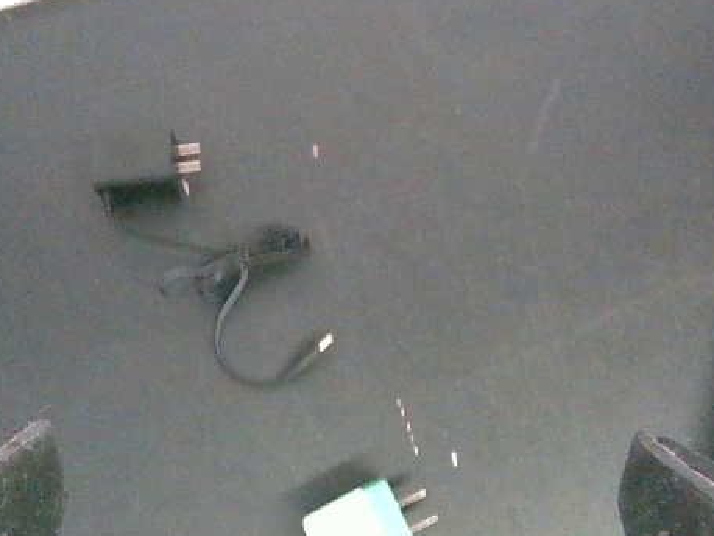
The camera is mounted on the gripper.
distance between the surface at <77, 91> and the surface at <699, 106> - 16.5 in
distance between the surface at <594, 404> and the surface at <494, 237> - 4.3 in
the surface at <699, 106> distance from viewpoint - 16.1 in
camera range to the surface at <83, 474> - 12.7 in
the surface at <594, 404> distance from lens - 13.3 in
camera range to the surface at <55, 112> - 16.0 in
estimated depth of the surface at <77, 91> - 16.3 in
